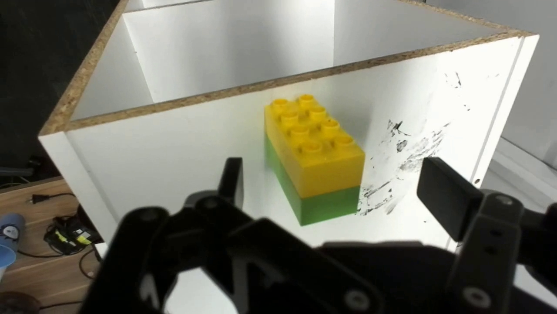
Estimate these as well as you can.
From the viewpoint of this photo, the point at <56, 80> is 1397 millimeters away.
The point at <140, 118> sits 176 millimeters from the camera.
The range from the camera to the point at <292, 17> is 456 millimeters.
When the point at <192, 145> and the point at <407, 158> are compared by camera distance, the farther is the point at <407, 158>.
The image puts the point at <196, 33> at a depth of 433 millimeters.
